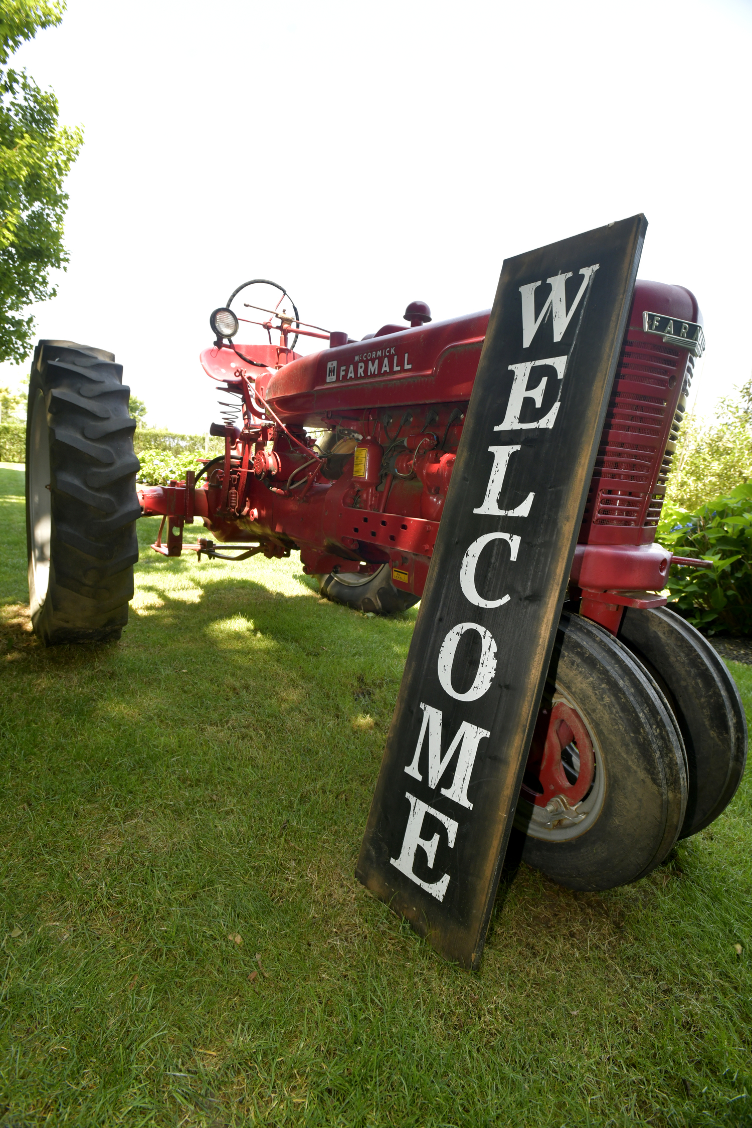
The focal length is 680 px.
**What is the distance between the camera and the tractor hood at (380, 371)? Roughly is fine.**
251 cm

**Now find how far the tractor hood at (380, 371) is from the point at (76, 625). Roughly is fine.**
153 cm

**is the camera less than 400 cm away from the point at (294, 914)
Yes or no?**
yes

